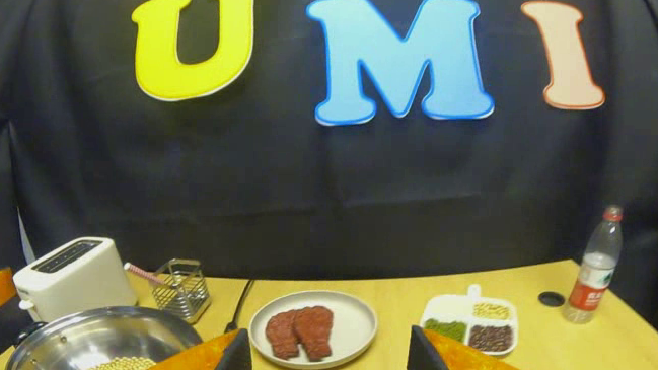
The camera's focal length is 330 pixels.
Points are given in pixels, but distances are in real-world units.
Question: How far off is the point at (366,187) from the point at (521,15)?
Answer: About 0.569 m.

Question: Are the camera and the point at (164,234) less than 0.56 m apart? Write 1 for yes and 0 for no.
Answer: 0

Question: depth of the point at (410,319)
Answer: I'd say 0.502 m.

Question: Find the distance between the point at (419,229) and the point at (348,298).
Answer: approx 0.224 m

